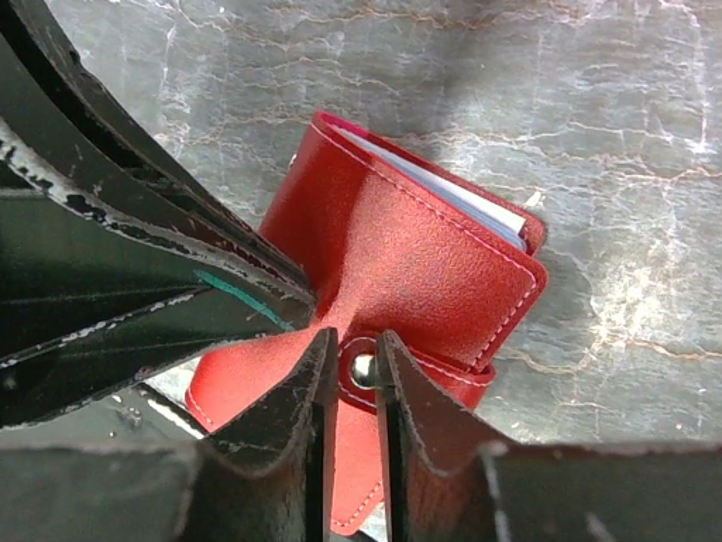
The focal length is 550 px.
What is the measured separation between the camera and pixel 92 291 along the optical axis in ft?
0.379

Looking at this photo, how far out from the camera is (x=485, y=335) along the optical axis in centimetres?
14.6

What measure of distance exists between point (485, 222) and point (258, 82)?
0.278ft

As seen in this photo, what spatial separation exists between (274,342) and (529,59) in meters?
0.109

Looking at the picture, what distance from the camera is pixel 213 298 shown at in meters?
0.131

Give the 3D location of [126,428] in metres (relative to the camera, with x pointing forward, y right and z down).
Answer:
(0.216, -0.093, 0.062)

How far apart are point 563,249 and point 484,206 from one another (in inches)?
0.97

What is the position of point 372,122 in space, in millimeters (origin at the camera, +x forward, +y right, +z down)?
(164, 4, -44)

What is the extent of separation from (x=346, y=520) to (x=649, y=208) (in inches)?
4.95

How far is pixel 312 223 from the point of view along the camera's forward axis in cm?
15.8

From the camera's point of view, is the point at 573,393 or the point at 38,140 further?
the point at 573,393

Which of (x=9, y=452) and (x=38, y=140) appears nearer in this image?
(x=9, y=452)

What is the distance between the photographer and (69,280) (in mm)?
111

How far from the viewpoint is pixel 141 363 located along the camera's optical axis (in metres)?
0.135

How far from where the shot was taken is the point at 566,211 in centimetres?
15.0

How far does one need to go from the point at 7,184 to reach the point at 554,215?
127 mm

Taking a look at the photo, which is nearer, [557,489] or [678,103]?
[557,489]

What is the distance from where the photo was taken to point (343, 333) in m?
0.160

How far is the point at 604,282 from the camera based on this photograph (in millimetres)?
150

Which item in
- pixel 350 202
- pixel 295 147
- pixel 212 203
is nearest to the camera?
pixel 212 203

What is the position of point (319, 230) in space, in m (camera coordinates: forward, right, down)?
(0.157, -0.012, -0.011)

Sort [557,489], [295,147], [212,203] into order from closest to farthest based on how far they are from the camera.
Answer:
[557,489] < [212,203] < [295,147]

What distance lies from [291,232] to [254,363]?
0.044 m
